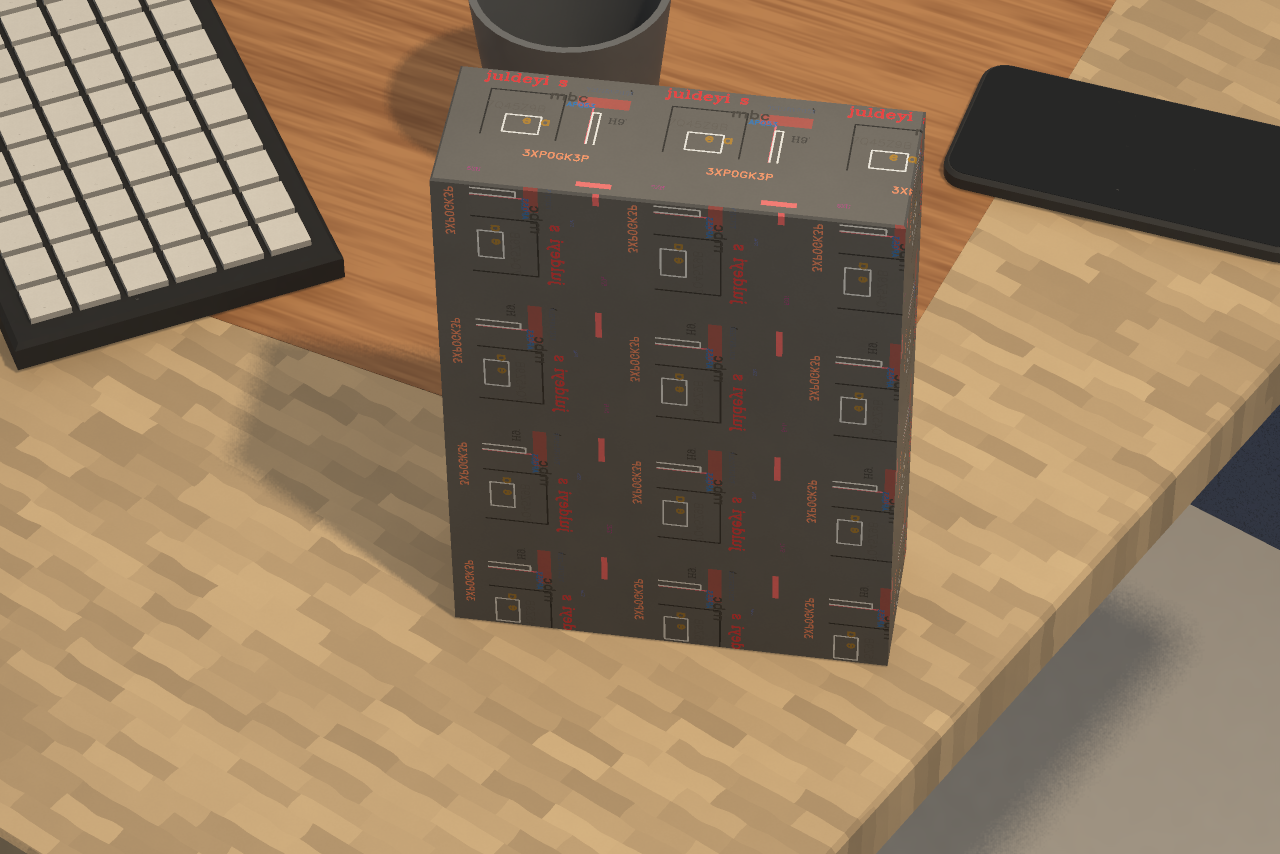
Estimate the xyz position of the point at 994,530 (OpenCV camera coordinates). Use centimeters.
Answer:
(12.9, 3.8, 171.7)

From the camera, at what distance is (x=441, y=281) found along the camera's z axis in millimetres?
1567

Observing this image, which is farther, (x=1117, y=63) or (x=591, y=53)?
(x=1117, y=63)

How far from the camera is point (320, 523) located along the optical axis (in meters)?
1.72

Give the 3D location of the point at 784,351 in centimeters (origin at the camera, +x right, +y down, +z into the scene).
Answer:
(4.8, -2.5, 156.5)

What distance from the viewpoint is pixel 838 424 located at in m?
1.59

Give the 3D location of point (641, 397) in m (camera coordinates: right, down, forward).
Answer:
(0.001, -0.010, 1.592)

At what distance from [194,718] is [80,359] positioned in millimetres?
185

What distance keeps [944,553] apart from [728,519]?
0.11 meters

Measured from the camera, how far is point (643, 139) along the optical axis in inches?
60.84

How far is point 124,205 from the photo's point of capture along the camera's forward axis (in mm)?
1814

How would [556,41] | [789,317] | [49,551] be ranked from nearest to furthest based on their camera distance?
[789,317]
[49,551]
[556,41]

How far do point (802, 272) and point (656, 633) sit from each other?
193 mm

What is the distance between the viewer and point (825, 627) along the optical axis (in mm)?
1662

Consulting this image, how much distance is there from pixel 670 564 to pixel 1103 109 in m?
0.32

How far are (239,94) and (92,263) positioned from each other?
0.11 metres

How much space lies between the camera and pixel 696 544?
1.64 metres

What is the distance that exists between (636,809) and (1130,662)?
42.04 inches

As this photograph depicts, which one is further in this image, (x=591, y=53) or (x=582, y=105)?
(x=591, y=53)

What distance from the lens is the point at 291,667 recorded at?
1676 millimetres

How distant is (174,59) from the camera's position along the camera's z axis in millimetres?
1874

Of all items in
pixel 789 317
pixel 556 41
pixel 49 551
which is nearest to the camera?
pixel 789 317
